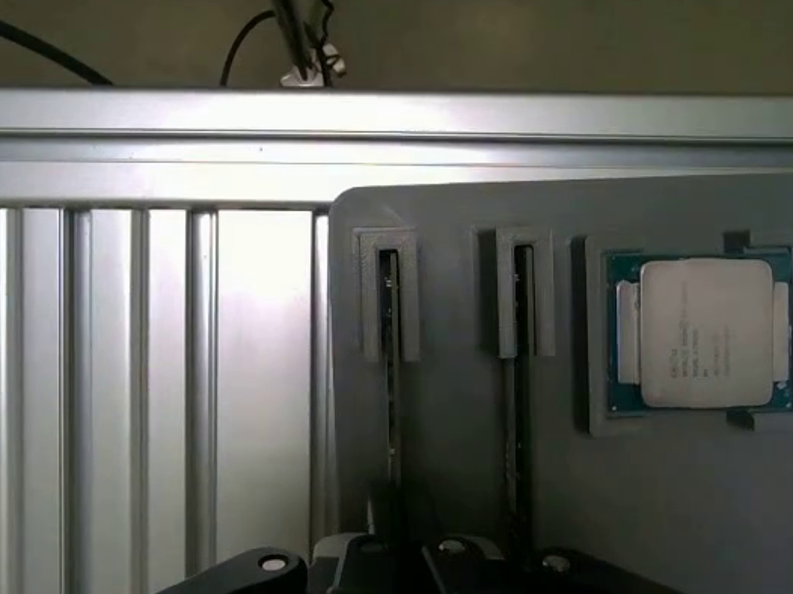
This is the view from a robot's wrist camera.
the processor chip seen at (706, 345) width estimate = 39 mm
